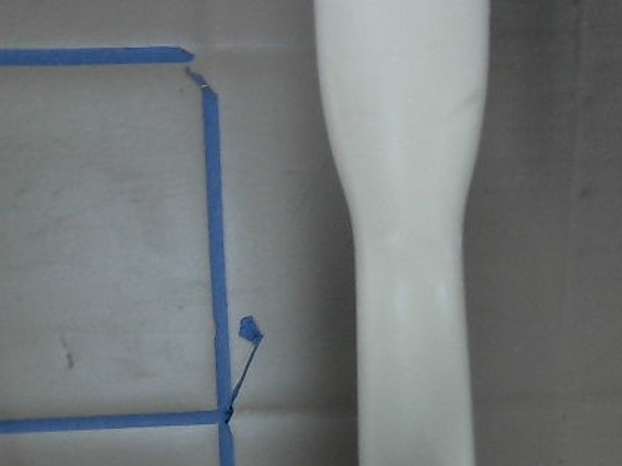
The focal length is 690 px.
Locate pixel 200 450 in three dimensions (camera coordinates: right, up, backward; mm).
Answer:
(-78, -154, -488)

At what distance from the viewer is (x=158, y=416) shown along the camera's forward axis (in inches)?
19.08

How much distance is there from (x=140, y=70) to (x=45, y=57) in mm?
58

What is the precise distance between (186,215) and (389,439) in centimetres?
34.2

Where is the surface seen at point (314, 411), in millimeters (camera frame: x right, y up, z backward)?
(3, -126, -482)

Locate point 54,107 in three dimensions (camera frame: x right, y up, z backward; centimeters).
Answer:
(-16.1, 7.8, -45.6)

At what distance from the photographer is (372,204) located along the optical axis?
14.9cm

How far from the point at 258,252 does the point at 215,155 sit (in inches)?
2.71

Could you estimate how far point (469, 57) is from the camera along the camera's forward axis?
0.487 ft

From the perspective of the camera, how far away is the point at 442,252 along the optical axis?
14.5 cm

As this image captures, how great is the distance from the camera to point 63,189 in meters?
0.463

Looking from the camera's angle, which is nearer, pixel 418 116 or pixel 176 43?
pixel 418 116

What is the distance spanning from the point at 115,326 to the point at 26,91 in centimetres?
16.0

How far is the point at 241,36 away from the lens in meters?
0.446

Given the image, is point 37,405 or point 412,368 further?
point 37,405

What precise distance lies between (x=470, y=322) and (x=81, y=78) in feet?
0.984

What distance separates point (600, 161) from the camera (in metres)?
0.452

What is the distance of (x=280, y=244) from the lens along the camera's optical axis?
1.526 ft

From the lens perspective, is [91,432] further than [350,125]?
Yes

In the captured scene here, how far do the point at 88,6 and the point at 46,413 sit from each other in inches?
10.62

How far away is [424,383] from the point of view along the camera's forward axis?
0.141 meters

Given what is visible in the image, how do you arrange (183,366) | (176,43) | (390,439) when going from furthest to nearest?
(183,366)
(176,43)
(390,439)

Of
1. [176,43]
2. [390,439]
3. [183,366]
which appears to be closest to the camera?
[390,439]
